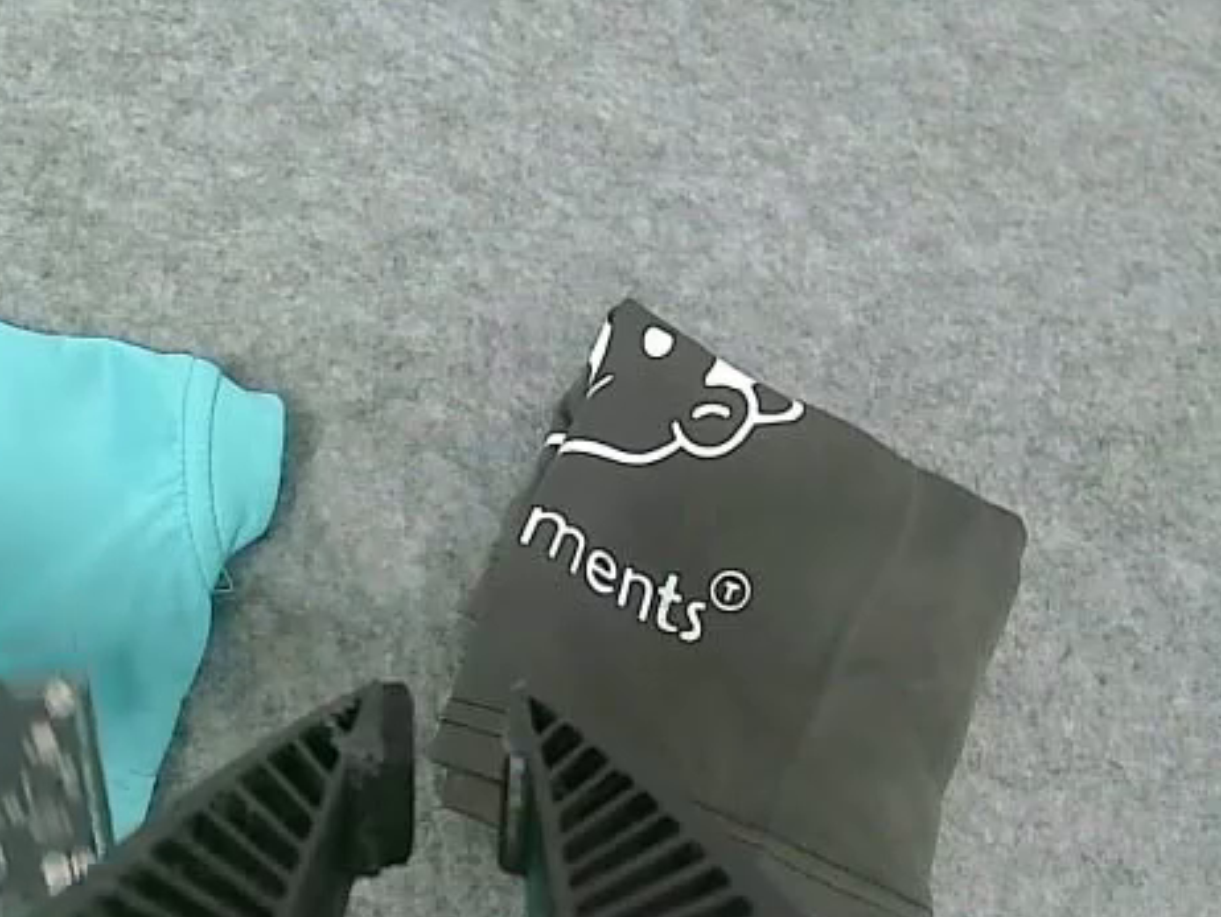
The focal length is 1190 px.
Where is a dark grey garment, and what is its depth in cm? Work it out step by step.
Pixel: (728, 580)
Opposite edges: (504, 539), (965, 724)
Apparent size = √((965 − 504)² + (724 − 539)²) = 497 px
Physical size ≈ 15.0 cm
Depth = focal length × physical size / apparent size = 1190 × 15.0 / 497 = 35.9 cm
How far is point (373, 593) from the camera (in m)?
0.351
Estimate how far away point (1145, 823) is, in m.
0.390
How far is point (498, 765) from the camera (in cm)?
31.5
